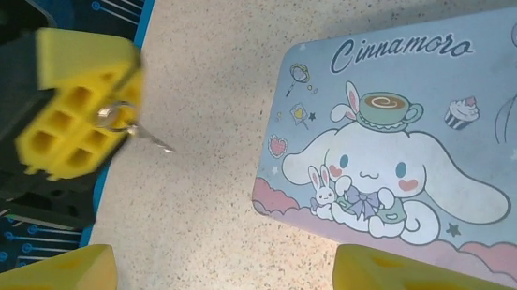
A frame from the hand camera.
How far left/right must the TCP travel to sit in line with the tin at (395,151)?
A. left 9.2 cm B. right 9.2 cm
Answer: B. right 9.2 cm
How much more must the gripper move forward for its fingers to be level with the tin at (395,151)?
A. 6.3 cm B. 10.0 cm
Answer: B. 10.0 cm
